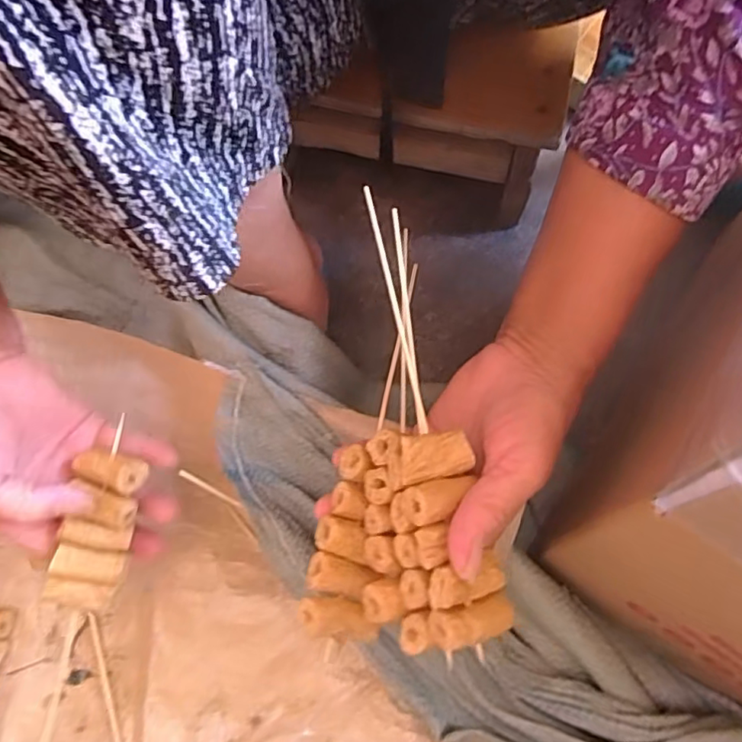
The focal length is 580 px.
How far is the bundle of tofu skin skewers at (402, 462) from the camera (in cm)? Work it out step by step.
Edges: (393, 208), (325, 636)
Physical size ≈ 23.3 cm
Size in the image = sqrt((393 - 325)^2 + (636 - 208)^2) = 433 px
Distance = focal length * physical size / size in the image = 580 * 23.3 / 433 = 31.2 cm
